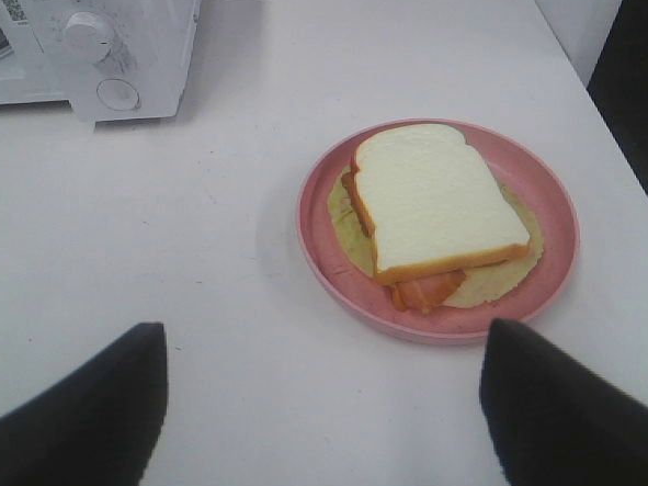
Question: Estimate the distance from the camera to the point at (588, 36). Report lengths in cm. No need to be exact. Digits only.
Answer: 55

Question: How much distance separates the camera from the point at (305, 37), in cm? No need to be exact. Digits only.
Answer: 62

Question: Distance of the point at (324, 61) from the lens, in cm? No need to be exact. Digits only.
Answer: 59

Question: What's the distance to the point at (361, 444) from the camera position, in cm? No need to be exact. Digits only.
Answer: 34

